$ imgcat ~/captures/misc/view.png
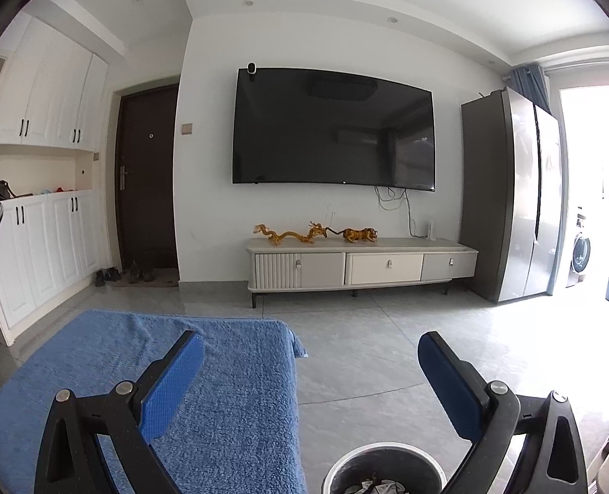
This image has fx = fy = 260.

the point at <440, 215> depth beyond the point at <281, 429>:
1.70 m
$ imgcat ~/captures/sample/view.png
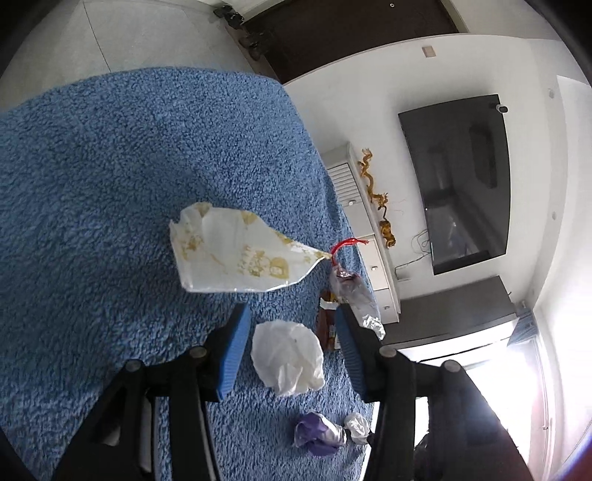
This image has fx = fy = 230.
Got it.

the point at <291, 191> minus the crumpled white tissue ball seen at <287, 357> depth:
0.10 m
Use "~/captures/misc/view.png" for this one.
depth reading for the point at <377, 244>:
1.74 m
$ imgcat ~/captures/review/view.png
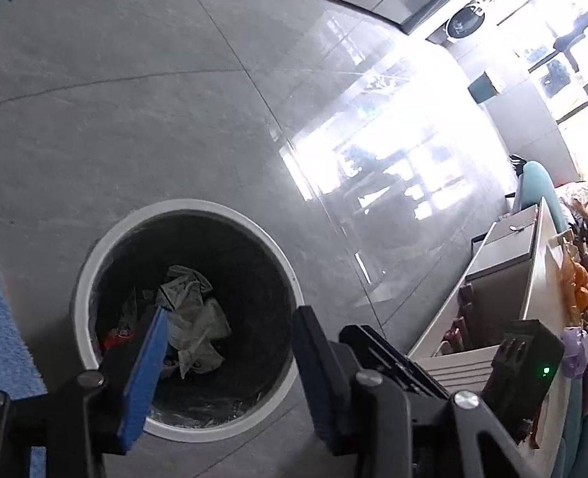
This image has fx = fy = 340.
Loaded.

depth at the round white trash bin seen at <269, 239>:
0.38 m
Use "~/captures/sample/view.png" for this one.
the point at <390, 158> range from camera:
1.43 m
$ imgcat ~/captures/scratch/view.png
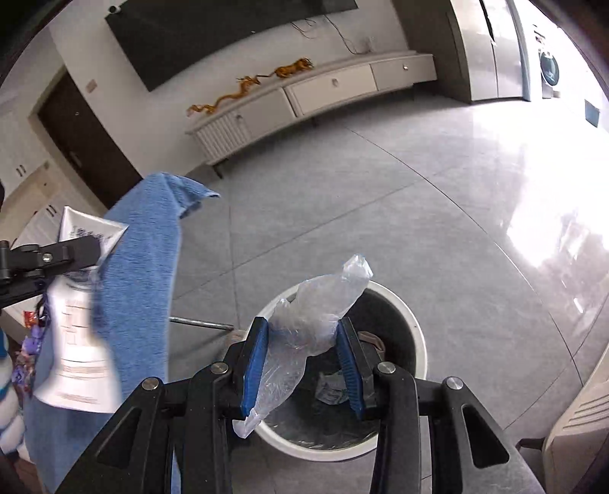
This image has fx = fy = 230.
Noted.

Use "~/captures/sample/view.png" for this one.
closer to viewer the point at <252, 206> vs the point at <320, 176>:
The point at <252, 206>
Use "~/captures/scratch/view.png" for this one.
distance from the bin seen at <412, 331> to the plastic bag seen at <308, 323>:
0.19 m
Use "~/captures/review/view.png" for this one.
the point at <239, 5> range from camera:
0.99 m
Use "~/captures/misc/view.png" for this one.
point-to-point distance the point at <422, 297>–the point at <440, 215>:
0.74 m
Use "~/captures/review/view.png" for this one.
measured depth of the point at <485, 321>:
0.94 m
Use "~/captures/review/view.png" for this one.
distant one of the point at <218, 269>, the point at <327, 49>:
The point at <327, 49>
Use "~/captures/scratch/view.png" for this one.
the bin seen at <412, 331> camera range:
0.24 m
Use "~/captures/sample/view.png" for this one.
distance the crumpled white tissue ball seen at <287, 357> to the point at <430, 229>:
1.95 m
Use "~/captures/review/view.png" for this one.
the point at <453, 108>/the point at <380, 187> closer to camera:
The point at <380, 187>
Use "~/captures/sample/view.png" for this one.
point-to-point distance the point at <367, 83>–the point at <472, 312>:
2.27 m
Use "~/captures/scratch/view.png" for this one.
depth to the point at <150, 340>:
0.22 m
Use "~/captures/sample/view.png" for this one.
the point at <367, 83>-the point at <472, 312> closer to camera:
The point at <367, 83>
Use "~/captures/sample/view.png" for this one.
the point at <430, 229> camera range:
1.66 m
